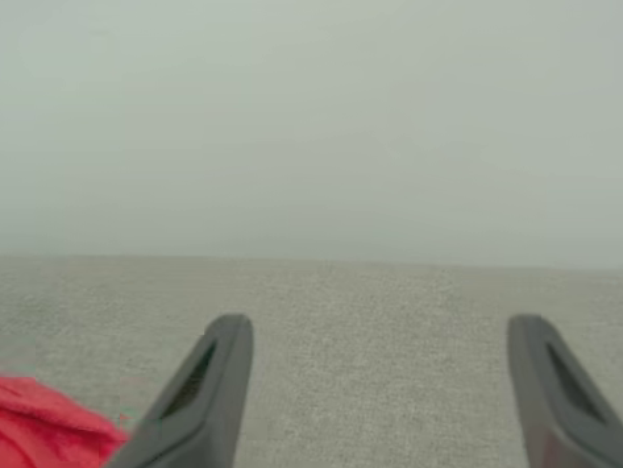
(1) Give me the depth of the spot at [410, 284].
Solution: 46.4 cm
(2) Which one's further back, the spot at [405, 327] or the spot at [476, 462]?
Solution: The spot at [405, 327]
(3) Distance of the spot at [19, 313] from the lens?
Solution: 48.7 cm
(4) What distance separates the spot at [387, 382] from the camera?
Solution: 35.8 cm
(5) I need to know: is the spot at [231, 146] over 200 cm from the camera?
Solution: No
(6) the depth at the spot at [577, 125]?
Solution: 56.6 cm
